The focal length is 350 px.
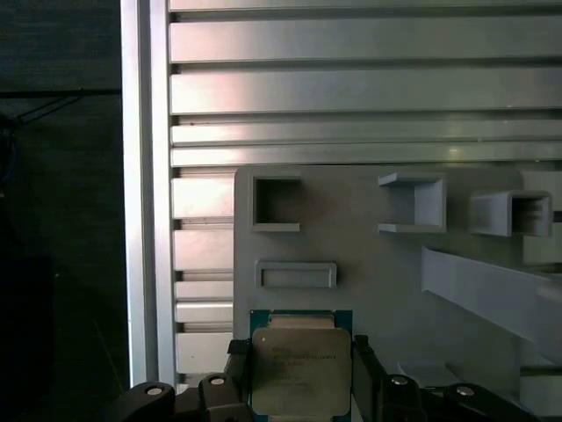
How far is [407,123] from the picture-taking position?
0.878ft

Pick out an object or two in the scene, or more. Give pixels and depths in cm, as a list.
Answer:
- grey fixture tray (369, 256): 26.1 cm
- cpu (300, 376): 14.8 cm

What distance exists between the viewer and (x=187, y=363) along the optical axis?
0.27 metres

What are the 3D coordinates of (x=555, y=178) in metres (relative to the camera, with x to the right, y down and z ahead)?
(0.214, -0.028, 0.266)

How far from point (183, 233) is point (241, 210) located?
0.05 metres

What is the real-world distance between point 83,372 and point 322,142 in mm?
1222

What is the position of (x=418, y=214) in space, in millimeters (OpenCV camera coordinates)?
(102, 0, 254)

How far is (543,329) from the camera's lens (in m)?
0.13

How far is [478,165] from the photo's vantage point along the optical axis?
268mm

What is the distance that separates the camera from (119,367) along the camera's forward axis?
1.12 metres

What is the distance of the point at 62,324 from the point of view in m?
1.12

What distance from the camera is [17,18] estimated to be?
115.4cm

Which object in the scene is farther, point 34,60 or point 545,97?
point 34,60

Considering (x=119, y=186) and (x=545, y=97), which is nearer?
(x=545, y=97)

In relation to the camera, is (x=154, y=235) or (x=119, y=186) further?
(x=119, y=186)

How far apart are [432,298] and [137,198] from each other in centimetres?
23.7

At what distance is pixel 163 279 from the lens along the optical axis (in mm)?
269

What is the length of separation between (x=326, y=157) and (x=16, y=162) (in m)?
1.25
